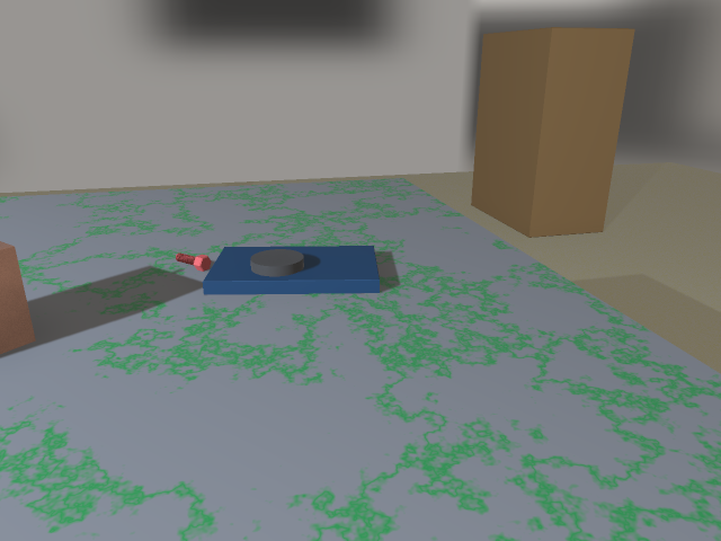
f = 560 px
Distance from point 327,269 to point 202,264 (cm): 11
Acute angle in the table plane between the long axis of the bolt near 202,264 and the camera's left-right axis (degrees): 31
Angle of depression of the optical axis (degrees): 20
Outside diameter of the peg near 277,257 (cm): 4
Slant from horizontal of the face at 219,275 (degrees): 1
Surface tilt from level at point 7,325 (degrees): 90
